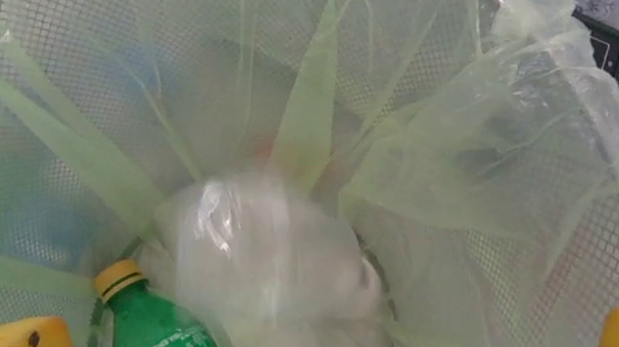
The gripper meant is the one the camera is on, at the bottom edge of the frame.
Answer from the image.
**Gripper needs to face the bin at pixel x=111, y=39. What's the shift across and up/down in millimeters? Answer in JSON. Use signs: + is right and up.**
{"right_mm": -97, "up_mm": 10}

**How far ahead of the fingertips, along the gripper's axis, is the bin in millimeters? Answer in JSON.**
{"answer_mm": 162}

